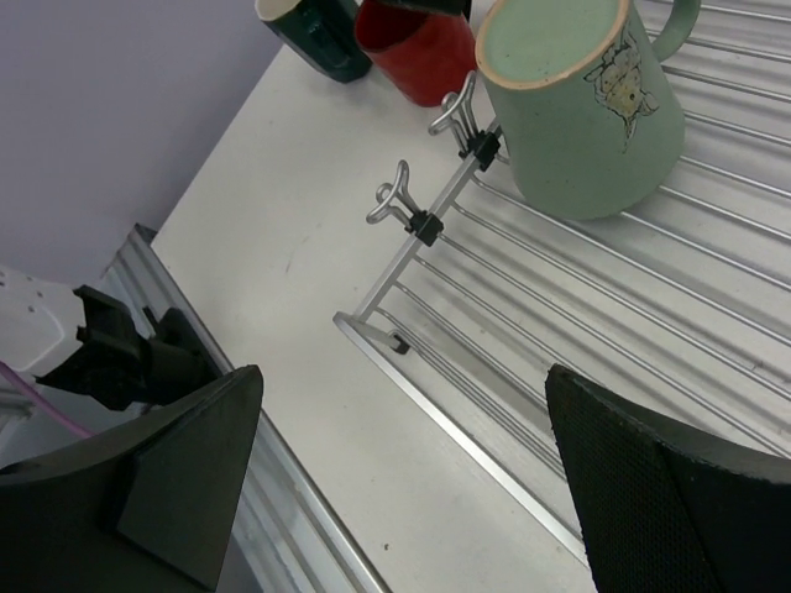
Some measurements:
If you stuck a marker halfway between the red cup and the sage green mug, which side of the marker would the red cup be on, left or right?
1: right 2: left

2

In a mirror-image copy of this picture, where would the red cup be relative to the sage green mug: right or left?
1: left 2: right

2

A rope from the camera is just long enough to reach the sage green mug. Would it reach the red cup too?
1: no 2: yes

1

